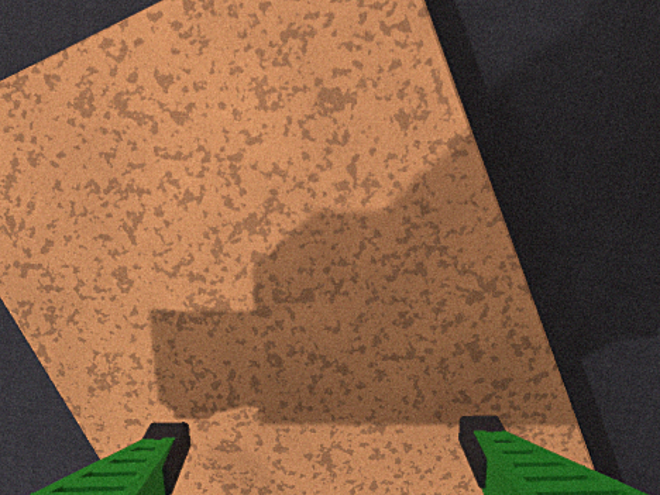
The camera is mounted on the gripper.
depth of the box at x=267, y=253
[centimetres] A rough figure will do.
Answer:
13
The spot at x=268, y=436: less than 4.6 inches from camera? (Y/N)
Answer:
N
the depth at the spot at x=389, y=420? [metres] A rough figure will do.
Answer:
0.14
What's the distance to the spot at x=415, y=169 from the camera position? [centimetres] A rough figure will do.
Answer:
13
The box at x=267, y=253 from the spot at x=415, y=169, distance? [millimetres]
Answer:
42
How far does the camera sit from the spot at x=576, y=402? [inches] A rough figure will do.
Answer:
7
